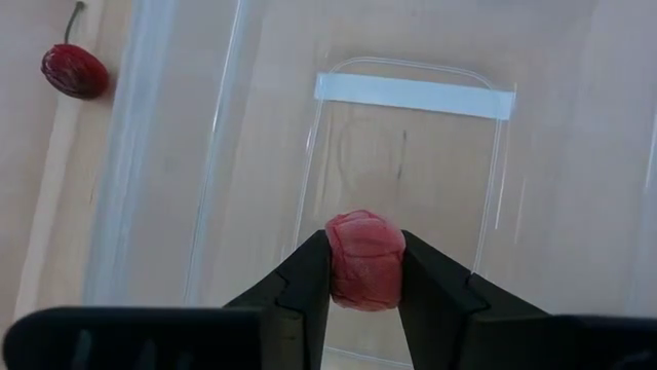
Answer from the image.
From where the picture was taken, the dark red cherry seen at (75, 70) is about 14.1 centimetres away.
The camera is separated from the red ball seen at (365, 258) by 9.2 centimetres.
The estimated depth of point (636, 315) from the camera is 12.9 centimetres.
